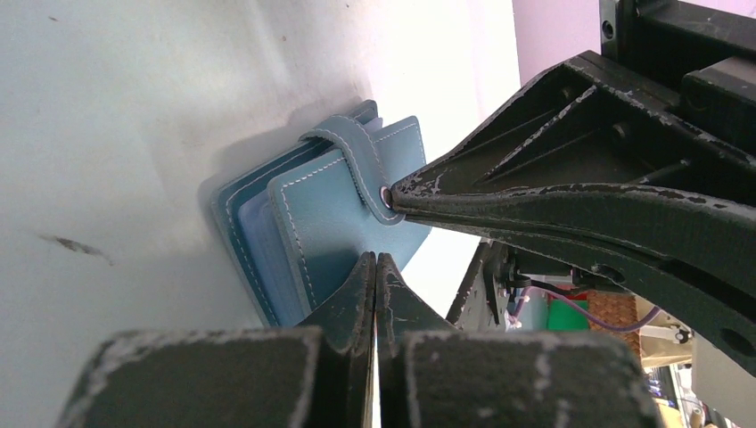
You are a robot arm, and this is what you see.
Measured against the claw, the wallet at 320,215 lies left.
